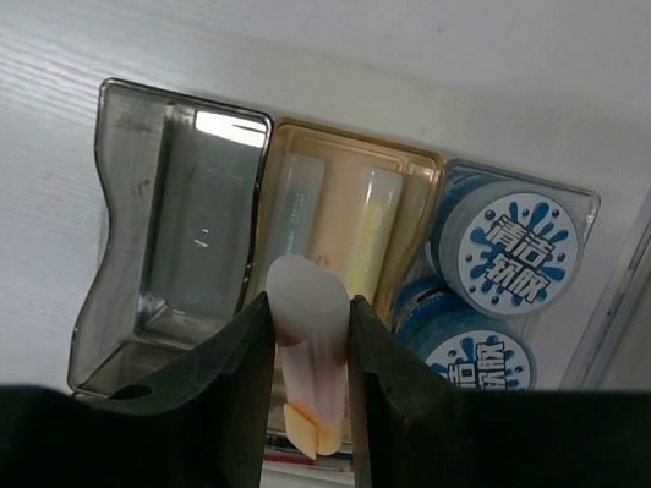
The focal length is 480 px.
> Who is nearer to the camera, the tape rolls at (503, 252) or the spot at pixel (197, 399)?
the spot at pixel (197, 399)
> is the box at (113, 259) nearer to camera compared to the highlighter at (310, 307)
(yes/no)
no
> Work out how far the spot at pixel (384, 278) is from the camera's viewpoint. Roughly is fine.
roughly 28cm
> Could you tell me how far apart the highlighter at (310, 307) and the tape rolls at (503, 252) really are? Roughly is fine.
roughly 12cm
